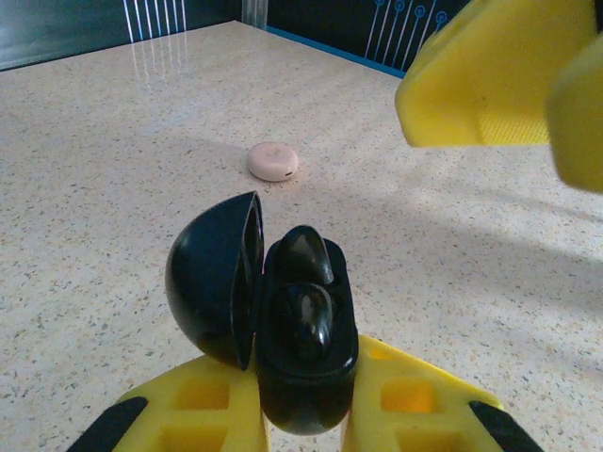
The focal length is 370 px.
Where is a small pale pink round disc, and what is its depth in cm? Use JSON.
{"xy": [273, 162], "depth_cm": 34.3}
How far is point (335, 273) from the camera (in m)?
0.088
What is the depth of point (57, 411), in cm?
18.7
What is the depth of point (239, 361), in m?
0.066
